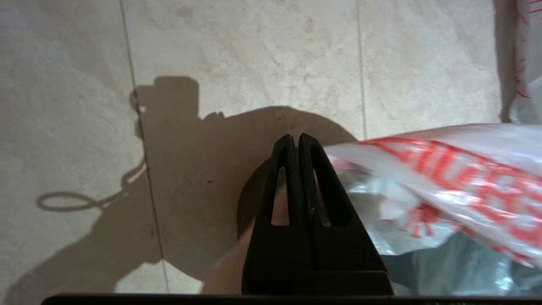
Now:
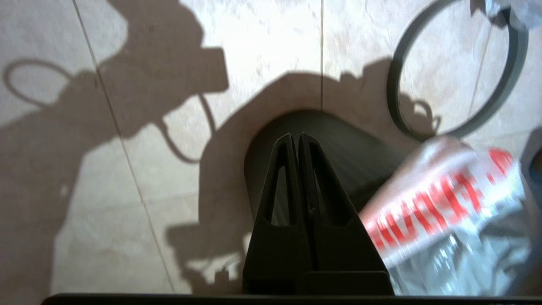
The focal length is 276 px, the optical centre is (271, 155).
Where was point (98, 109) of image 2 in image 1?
[151, 257]
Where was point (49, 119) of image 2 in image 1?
[102, 270]
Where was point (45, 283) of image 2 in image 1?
out of view
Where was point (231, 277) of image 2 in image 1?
out of view
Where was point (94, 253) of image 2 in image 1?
out of view
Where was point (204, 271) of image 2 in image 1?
out of view
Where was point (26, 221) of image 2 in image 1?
out of view
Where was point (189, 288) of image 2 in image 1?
out of view
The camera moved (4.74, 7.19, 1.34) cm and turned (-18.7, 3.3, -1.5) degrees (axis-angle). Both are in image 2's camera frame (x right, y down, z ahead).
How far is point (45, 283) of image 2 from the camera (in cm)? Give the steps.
Same point in image 1: out of view, so can't triangulate
Depth ≈ 46.0 cm
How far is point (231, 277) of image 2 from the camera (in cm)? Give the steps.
Same point in image 1: out of view, so can't triangulate
Depth ≈ 55.6 cm
